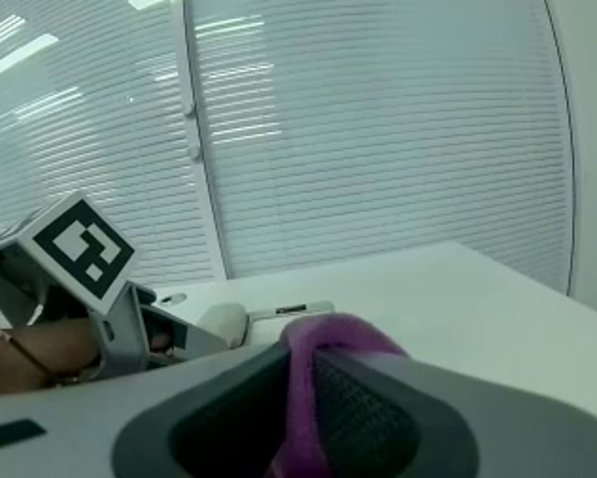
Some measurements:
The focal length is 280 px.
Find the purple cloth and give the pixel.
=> x=324, y=342
